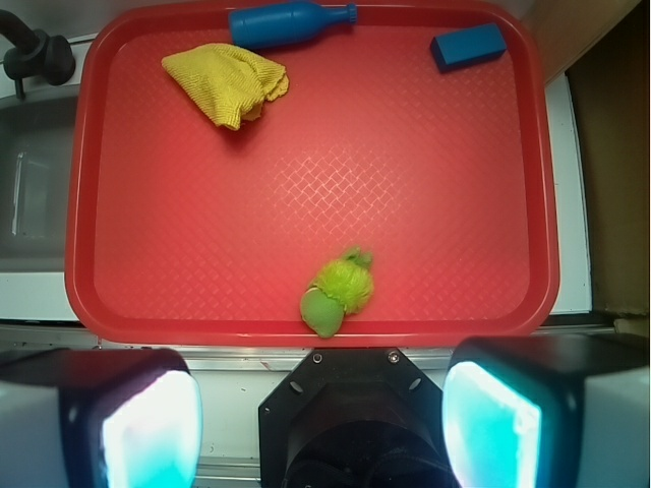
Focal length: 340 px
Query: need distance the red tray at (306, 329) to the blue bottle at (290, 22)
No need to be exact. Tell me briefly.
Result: ~26 cm
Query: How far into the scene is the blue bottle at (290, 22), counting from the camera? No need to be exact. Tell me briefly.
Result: Close to 28 cm.
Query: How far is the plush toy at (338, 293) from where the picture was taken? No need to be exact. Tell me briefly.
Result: About 26 cm.
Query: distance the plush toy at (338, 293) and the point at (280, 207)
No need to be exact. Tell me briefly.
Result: ~9 cm
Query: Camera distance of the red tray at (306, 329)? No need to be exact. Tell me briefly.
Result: Depth: 28 cm.
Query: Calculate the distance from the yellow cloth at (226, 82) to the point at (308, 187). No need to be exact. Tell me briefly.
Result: I get 11 cm.
